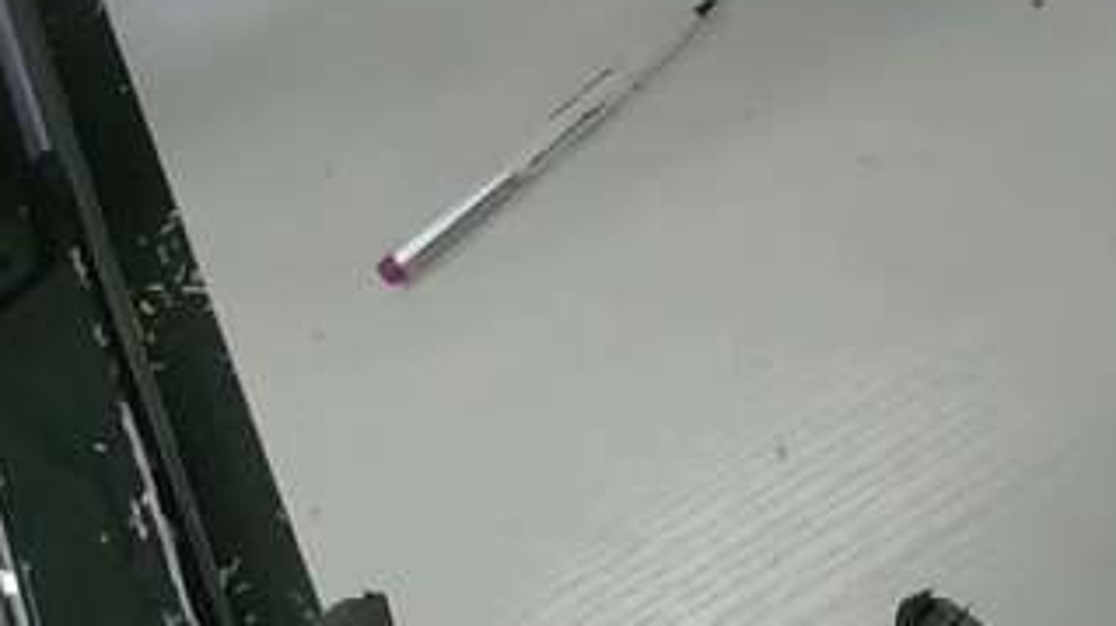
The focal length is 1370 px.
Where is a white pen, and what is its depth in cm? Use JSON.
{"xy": [585, 110], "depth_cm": 42.5}
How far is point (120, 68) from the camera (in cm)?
52.1
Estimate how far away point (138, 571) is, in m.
0.454
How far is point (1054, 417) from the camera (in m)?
0.354
